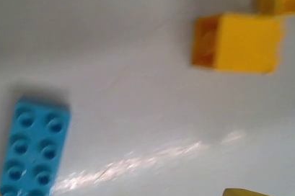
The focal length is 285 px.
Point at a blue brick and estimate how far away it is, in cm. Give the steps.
Position in the image: (34, 154)
Endpoints: (7, 148), (60, 160)
Span in pixels = √((60 - 7)² + (160 - 148)²) = 54 px
Real span ≈ 3.0 cm
Depth = focal length × real span / span in pixels = 285 × 3.0 / 54 = 15.8 cm
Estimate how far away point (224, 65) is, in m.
0.158
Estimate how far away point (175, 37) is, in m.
0.182
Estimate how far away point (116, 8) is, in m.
0.173
